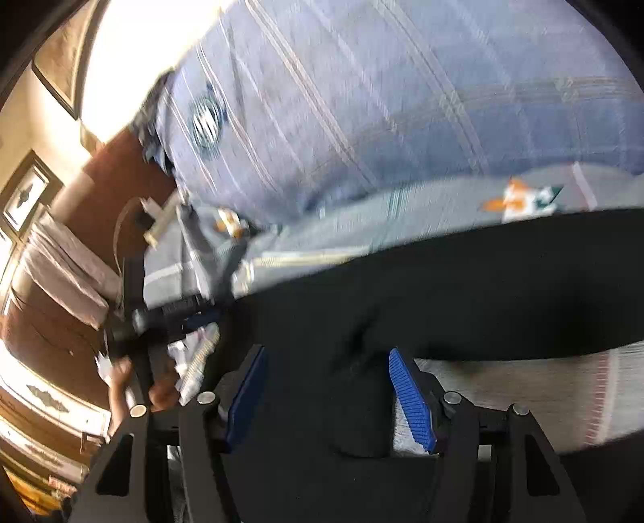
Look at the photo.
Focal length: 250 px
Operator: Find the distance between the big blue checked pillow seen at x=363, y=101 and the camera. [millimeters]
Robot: About 246 mm.
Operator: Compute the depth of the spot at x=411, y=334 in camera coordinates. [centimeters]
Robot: About 15.5 cm.
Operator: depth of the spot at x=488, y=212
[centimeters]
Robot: About 20.3 cm.
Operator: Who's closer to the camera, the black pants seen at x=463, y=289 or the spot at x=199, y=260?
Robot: The black pants seen at x=463, y=289.
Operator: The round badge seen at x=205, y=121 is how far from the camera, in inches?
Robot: About 14.6 in.
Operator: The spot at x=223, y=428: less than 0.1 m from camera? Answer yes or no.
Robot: Yes.
